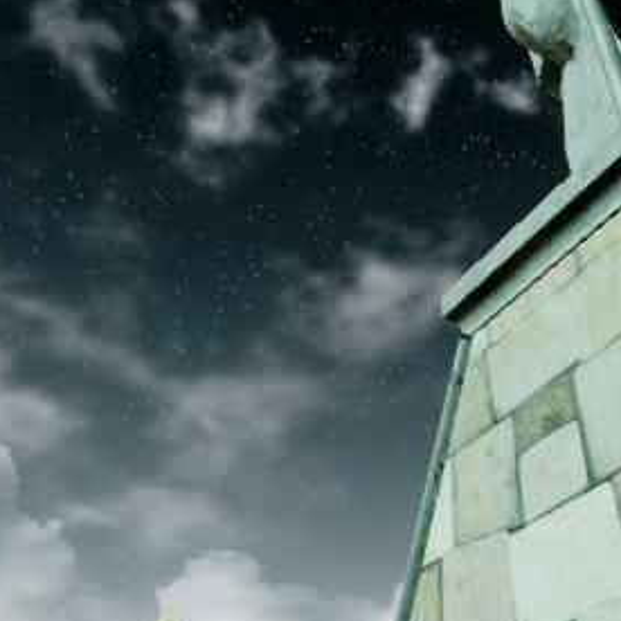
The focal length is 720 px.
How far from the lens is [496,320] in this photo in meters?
3.29

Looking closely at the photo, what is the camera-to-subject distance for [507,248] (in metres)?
3.25

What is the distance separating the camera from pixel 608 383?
2.48m

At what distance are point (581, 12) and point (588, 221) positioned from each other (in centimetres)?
146

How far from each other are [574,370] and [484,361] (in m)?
0.64

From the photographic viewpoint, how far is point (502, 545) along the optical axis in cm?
276

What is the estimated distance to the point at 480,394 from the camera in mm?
3219

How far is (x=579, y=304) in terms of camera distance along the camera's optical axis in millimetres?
2763

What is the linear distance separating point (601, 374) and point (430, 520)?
3.72 ft

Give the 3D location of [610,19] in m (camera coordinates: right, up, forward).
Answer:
(1.27, 1.23, 2.77)

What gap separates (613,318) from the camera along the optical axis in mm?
2554

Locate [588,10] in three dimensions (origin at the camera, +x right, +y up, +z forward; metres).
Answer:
(1.37, 1.48, 3.23)

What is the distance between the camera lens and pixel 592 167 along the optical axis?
9.28 feet

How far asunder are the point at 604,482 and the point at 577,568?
0.29 meters

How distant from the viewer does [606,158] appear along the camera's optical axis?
2762mm

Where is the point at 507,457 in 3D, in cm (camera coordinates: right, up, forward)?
(82, -59, 290)
